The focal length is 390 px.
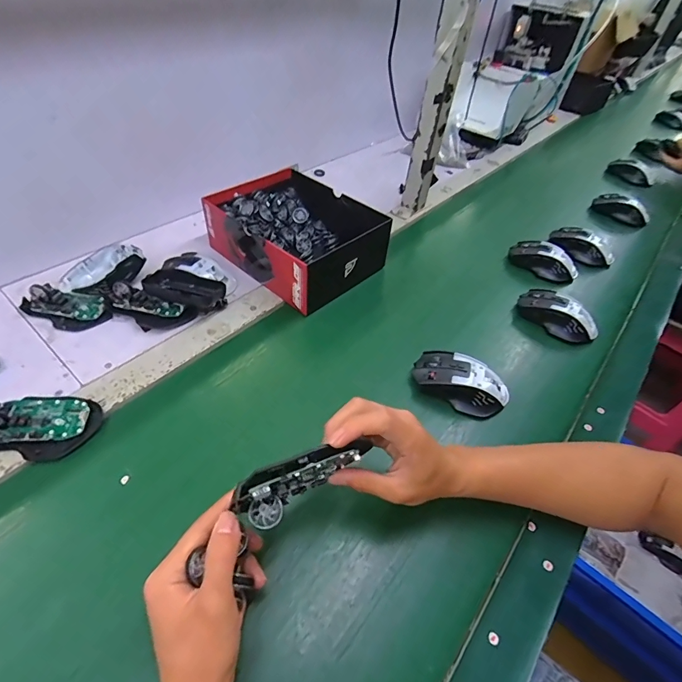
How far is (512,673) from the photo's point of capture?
31.7 cm

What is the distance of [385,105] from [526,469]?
32.95 inches

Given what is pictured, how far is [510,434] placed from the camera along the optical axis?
0.54 m

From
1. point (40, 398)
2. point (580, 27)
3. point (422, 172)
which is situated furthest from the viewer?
point (580, 27)

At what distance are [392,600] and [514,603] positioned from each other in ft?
0.37

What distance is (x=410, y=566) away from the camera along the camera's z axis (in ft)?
1.17

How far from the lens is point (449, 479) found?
1.132 feet

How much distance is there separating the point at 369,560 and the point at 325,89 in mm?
935

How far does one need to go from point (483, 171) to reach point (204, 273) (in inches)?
31.09

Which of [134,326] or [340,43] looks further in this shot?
[340,43]

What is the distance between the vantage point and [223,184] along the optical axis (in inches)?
39.99

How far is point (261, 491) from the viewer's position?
0.956ft

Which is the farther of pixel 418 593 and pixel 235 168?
pixel 235 168

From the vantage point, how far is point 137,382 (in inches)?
18.12

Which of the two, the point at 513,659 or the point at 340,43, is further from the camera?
the point at 340,43

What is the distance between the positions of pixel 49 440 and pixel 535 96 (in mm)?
1324

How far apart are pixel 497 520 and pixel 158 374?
1.349 feet

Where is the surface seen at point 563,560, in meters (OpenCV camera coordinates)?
(0.210, 0.208, 0.366)

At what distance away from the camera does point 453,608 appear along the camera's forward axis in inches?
13.50

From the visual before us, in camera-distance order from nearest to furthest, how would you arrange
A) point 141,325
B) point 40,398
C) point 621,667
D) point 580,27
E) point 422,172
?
point 40,398
point 141,325
point 422,172
point 621,667
point 580,27

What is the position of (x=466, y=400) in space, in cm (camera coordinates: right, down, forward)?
(15.0, 7.1, 46.2)

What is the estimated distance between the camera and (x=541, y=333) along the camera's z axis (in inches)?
22.72

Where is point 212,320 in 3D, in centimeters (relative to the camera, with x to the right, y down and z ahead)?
(-17.9, -2.8, 54.0)
